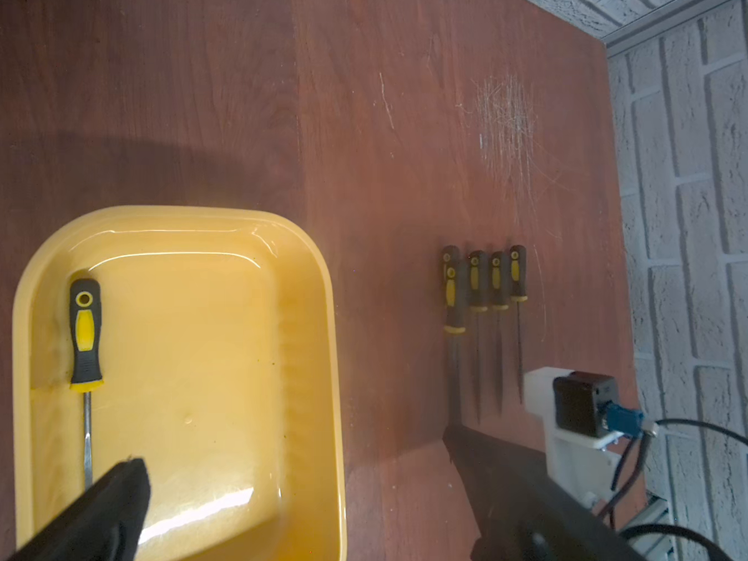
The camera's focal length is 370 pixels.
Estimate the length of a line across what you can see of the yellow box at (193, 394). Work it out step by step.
Actual size: about 16.8 cm
Endpoints: (14, 397), (338, 392)
Size in pixels = sqrt((338 - 14)^2 + (397 - 392)^2) = 324 px
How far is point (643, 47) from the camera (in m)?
0.637
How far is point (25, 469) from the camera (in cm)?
16.6
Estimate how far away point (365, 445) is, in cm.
33.2
